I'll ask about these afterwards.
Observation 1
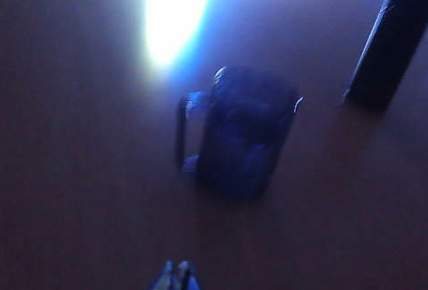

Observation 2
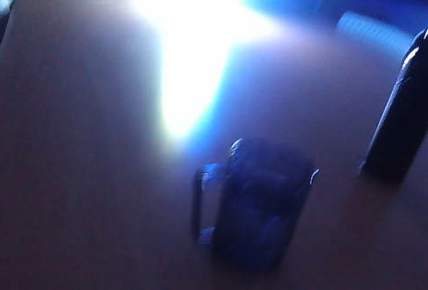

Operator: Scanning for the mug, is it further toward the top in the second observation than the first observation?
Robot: no
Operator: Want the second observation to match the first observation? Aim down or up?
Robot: down
